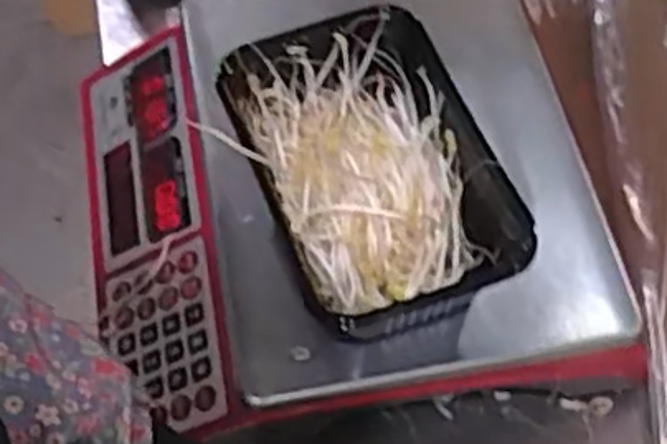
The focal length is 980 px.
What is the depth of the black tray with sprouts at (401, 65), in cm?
52.7
